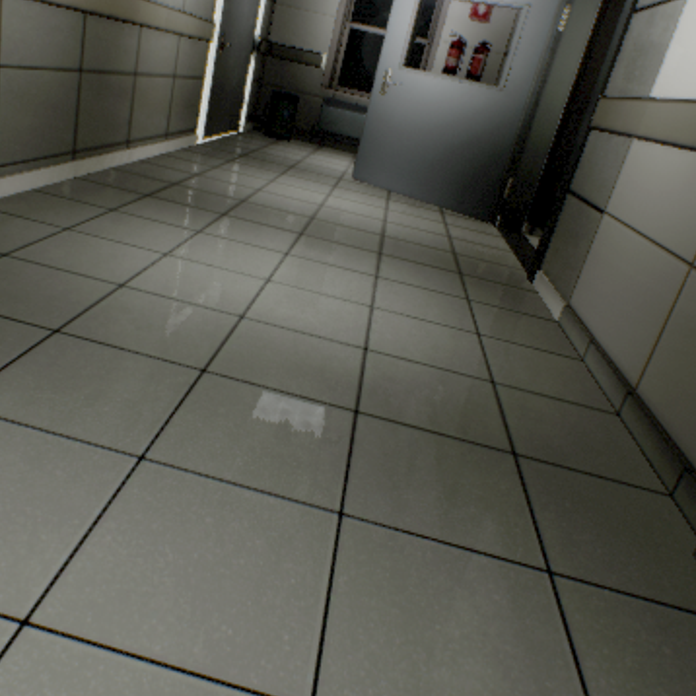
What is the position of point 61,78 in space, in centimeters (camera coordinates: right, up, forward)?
(-163, 154, 332)

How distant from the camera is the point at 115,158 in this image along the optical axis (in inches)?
168

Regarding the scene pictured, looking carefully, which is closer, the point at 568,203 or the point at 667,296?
the point at 667,296

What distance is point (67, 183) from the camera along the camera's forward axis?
3589 mm

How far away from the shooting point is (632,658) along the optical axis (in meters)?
1.36

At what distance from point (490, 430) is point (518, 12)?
708cm

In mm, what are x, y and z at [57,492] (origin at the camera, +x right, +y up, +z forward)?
(-633, -309, 1333)

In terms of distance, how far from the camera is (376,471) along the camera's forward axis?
5.63 ft

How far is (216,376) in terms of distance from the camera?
1.96m

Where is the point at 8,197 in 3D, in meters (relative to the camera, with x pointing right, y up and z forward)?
(-1.78, 0.79, 3.09)

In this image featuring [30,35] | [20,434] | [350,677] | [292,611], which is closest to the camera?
[350,677]

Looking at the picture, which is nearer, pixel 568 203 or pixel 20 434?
pixel 20 434

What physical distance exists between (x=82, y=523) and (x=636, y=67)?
3273mm

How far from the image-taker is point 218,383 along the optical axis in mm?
1919

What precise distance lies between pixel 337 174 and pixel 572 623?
552 centimetres

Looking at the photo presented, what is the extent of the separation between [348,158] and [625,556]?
6.78 m

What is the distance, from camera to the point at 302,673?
112 cm

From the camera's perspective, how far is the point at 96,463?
1448mm

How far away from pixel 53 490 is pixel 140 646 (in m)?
0.44

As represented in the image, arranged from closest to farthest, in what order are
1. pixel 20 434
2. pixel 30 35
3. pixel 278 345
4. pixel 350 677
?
1. pixel 350 677
2. pixel 20 434
3. pixel 278 345
4. pixel 30 35

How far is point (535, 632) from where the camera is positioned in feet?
4.42

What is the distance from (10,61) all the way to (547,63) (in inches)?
160
